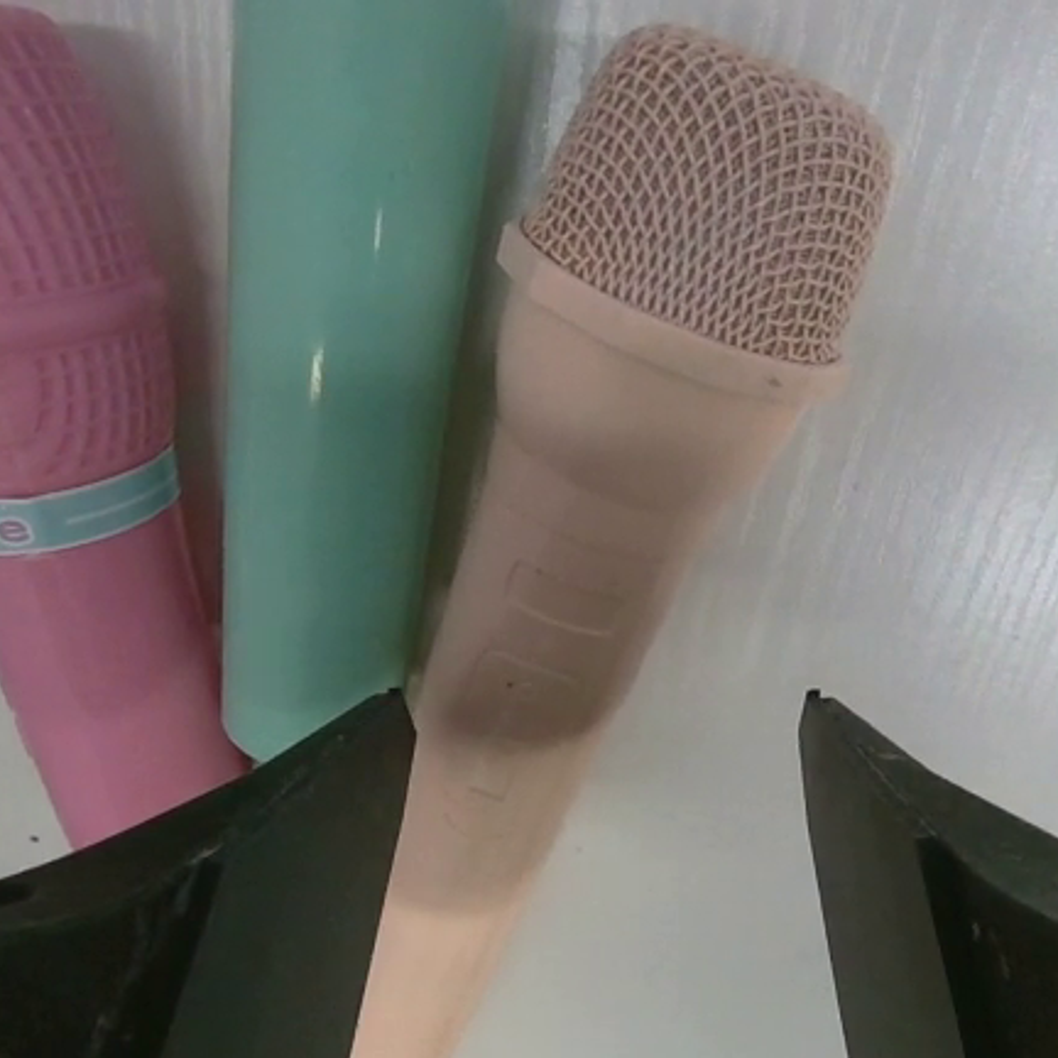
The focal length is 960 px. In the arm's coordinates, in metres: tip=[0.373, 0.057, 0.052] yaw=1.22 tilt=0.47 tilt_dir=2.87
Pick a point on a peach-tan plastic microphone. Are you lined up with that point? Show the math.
Peach-tan plastic microphone: at (684, 263)
Where the gripper would land: (604, 719)
Gap right in the picture ≈ 0.011 m
Gap up in the picture ≈ 0.068 m
Picture right, in the arm's axes = (cos(yaw), sin(yaw)) = (cos(1.22), sin(1.22)) = (0.344, 0.939)
Picture up, in the arm's axes = (-sin(yaw), cos(yaw)) = (-0.939, 0.344)
Move = gap right × picture right + gap up × picture up = 0.011 × (0.344, 0.939) + 0.068 × (-0.939, 0.344) = (-0.060, 0.034) m
Goal = tip + move = (0.373, 0.057) + (-0.060, 0.034) = (0.313, 0.091) m
Distance to move = √((-0.060)² + 0.034²) = 0.069 m
Lined up (within 0.02 m)? 0.069 ≥ 0.02, so no
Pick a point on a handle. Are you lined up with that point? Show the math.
Handle: at (96, 635)
Where the gripper would land: (604, 719)
Gap right in the picture ≈ -0.081 m
Gap up in the picture ≈ 0.011 m
Picture right, in the arm's axes = (cos(yaw), sin(yaw)) = (cos(1.22), sin(1.22)) = (0.344, 0.939)
Picture up, in the arm's axes = (-sin(yaw), cos(yaw)) = (-0.939, 0.344)
Move = gap right × picture right + gap up × picture up = -0.081 × (0.344, 0.939) + 0.011 × (-0.939, 0.344) = (-0.038, -0.072) m
Goal = tip + move = (0.373, 0.057) + (-0.038, -0.072) = (0.335, -0.015) m
Distance to move = √((-0.038)² + (-0.072)²) = 0.081 m
Lined up (within 0.02 m)? 0.081 ≥ 0.02, so no
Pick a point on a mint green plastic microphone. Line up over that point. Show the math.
Mint green plastic microphone: at (363, 99)
Where the gripper would land: (604, 719)
Gap right in the picture ≈ -0.028 m
Gap up in the picture ≈ 0.086 m
Picture right, in the arm's axes = (cos(yaw), sin(yaw)) = (cos(1.22), sin(1.22)) = (0.344, 0.939)
Picture up, in the arm's axes = (-sin(yaw), cos(yaw)) = (-0.939, 0.344)
Move = gap right × picture right + gap up × picture up = -0.028 × (0.344, 0.939) + 0.086 × (-0.939, 0.344) = (-0.090, 0.003) m
Goal = tip + move = (0.373, 0.057) + (-0.090, 0.003) = (0.283, 0.060) m
Distance to move = √((-0.090)² + 0.003²) = 0.090 m
Lined up before moving (within 0.02 m)? 0.090 ≥ 0.02, so no
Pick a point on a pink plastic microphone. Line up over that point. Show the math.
Pink plastic microphone: at (15, 397)
Where the gripper would land: (604, 719)
Gap right in the picture ≈ -0.079 m
Gap up in the picture ≈ 0.050 m
Picture right, in the arm's axes = (cos(yaw), sin(yaw)) = (cos(1.22), sin(1.22)) = (0.344, 0.939)
Picture up, in the arm's axes = (-sin(yaw), cos(yaw)) = (-0.939, 0.344)
Move = gap right × picture right + gap up × picture up = -0.079 × (0.344, 0.939) + 0.050 × (-0.939, 0.344) = (-0.074, -0.057) m
Goal = tip + move = (0.373, 0.057) + (-0.074, -0.057) = (0.299, 0.000) m
Distance to move = √((-0.074)² + (-0.057)²) = 0.093 m
Lined up before moving (within 0.02 m)? 0.093 ≥ 0.02, so no
